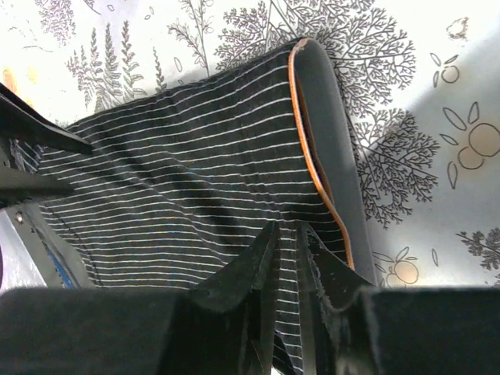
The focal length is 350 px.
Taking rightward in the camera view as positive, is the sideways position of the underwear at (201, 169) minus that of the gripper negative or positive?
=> Negative.
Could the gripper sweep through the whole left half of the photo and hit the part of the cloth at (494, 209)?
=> No.
